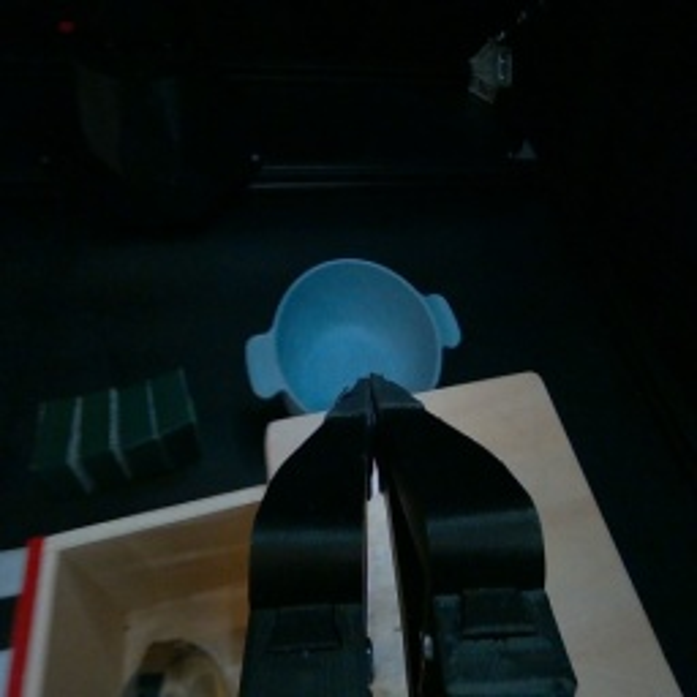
Measured from the camera, pixel (265,635) is 2.7 inches away.
Seen from the camera, pixel (300,575) lies at a depth of 2.8 inches.
The distance from the camera to pixel (458,594) is 2.8 inches.
The camera sees pixel (483,540) at a depth of 2.8 inches.
